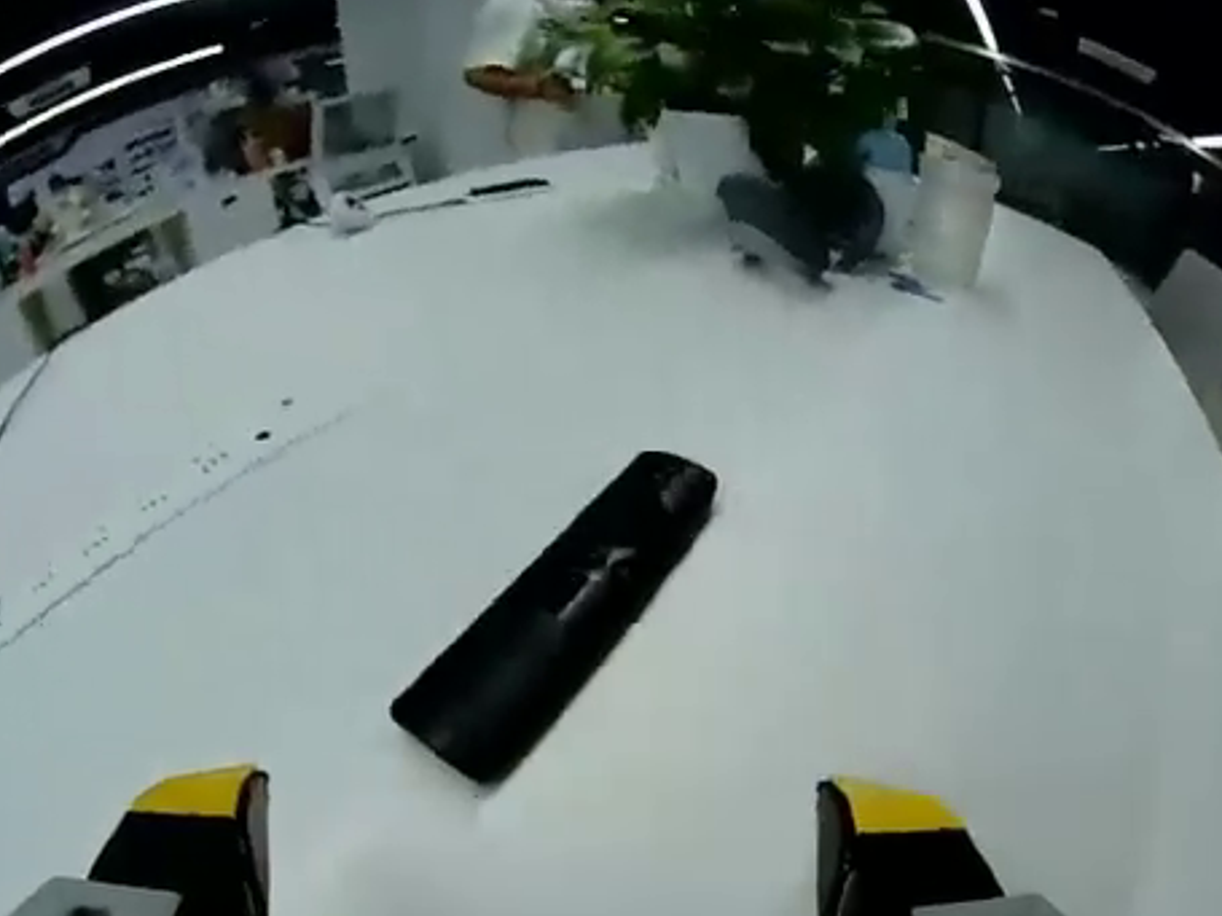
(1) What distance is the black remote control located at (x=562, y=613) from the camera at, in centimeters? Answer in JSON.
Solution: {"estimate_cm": 18.2}
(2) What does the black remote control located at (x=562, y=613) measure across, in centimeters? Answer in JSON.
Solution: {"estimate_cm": 4.0}
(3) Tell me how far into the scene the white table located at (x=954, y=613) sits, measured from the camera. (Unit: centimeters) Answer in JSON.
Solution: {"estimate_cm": 17.9}
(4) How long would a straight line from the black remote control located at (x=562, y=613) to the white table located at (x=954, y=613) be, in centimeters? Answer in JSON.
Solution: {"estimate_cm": 15.6}
